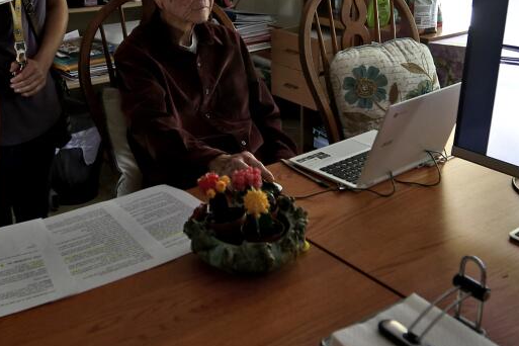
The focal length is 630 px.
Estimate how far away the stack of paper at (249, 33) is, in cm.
348.2
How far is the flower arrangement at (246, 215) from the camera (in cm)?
101.6
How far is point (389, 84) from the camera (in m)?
1.718
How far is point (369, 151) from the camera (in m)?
1.316
